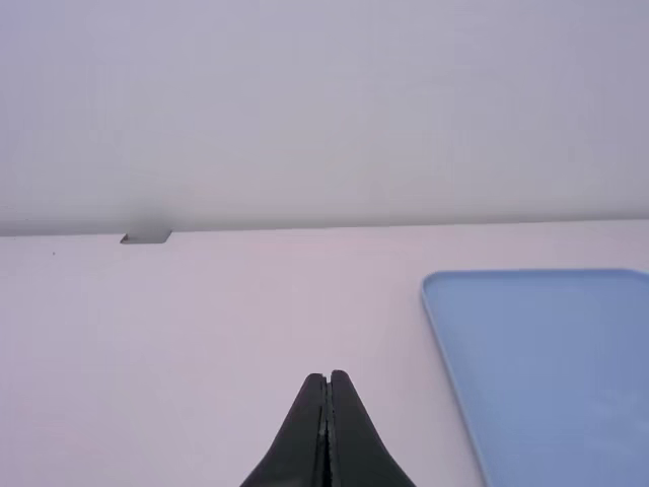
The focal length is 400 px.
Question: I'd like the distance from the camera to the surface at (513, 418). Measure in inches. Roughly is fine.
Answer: about 12 in

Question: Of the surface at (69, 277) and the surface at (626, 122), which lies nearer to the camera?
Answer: the surface at (69, 277)

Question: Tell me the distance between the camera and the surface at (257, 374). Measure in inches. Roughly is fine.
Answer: about 14 in

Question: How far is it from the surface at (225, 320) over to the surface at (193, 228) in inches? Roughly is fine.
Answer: about 10 in

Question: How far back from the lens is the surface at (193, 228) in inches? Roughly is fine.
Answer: about 24 in

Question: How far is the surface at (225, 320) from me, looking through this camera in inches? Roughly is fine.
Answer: about 16 in

